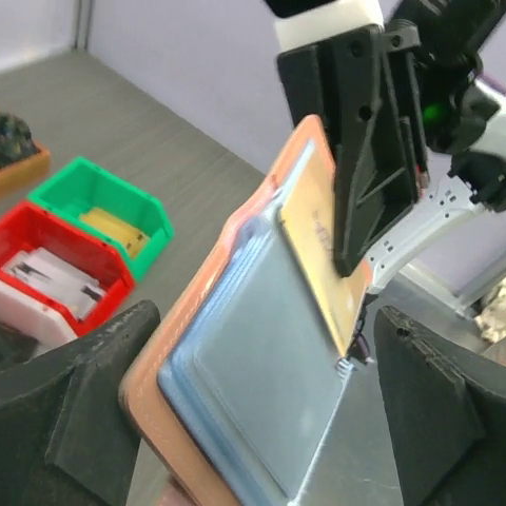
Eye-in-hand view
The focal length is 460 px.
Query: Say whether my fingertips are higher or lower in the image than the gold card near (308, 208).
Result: The fingertips are lower in the image.
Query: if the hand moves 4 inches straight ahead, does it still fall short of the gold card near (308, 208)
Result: nope
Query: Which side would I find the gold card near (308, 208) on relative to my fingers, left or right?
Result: It's right for the gold card near (308, 208).
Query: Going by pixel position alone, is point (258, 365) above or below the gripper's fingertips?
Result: Point (258, 365) appears below the gripper's fingertips in the photo.
